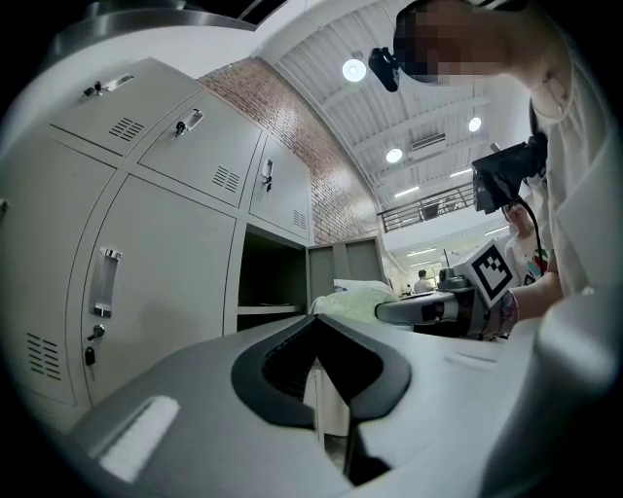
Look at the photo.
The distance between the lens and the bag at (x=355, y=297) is 0.201 m.
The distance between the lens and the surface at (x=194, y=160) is 0.266 m.
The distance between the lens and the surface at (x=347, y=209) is 2.434 m.
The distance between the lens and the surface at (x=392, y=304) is 0.166 m.
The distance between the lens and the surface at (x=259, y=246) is 0.487 m.
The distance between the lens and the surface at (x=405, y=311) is 0.154 m.
